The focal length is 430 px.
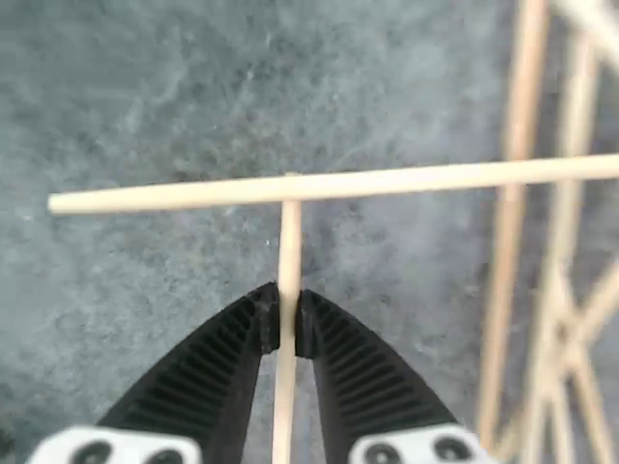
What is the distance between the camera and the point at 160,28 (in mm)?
106

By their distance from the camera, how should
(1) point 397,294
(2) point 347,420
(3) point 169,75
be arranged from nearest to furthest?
(2) point 347,420 → (3) point 169,75 → (1) point 397,294

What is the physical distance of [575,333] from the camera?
14.2 cm

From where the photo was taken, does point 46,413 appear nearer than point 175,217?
No

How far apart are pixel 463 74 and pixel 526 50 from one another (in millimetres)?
16

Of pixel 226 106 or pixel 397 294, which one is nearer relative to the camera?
pixel 226 106

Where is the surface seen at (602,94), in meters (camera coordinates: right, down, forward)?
(0.073, -0.036, 0.113)

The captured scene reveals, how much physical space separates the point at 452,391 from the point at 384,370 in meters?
0.069

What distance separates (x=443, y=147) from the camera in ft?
0.389

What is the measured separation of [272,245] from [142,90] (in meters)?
0.054

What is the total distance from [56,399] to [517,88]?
17.5cm

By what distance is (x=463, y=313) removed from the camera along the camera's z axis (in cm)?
14.0

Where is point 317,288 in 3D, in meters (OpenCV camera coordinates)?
(0.000, 0.017, 0.136)

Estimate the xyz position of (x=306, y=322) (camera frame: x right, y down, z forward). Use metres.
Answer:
(-0.003, 0.024, 0.116)

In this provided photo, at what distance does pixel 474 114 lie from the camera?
0.115 metres

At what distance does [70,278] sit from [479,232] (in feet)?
0.407

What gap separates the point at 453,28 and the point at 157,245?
99 mm

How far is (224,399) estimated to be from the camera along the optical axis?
0.286 ft

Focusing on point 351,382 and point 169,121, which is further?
point 169,121

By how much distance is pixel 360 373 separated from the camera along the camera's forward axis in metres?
0.096

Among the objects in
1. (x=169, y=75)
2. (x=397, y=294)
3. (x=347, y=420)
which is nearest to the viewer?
(x=347, y=420)

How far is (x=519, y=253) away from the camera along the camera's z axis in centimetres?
13.1

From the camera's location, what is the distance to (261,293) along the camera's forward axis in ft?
0.418
